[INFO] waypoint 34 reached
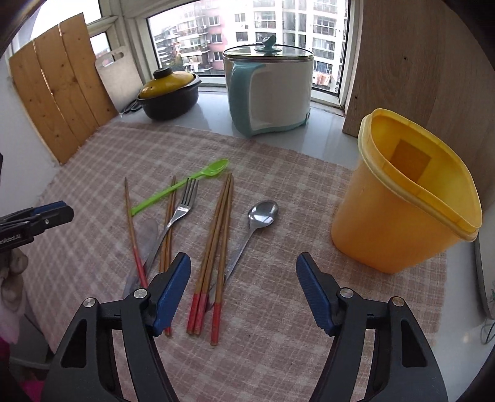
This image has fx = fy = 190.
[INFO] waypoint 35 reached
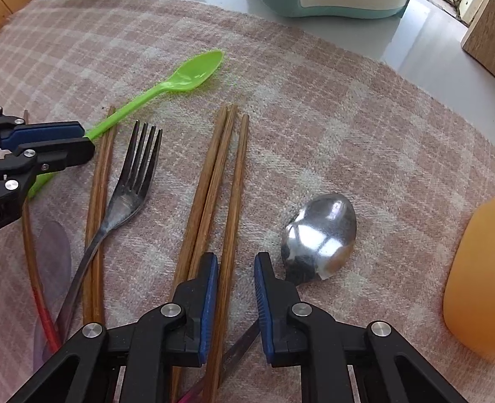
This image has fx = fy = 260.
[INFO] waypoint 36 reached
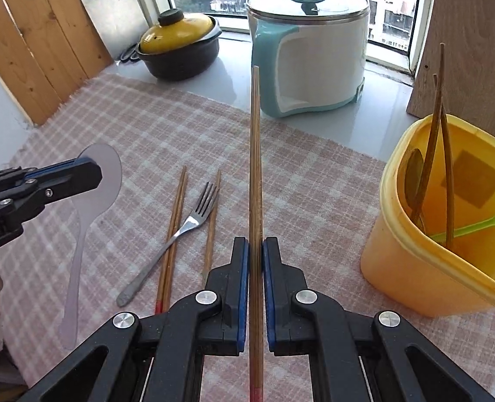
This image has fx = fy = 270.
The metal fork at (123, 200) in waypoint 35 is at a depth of 13.7 cm.
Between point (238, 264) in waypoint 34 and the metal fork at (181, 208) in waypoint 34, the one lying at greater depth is the metal fork at (181, 208) in waypoint 34.
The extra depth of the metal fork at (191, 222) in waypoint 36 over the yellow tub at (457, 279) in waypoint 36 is 19.5 cm.
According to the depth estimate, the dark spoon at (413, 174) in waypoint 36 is 17.7 cm from the camera.
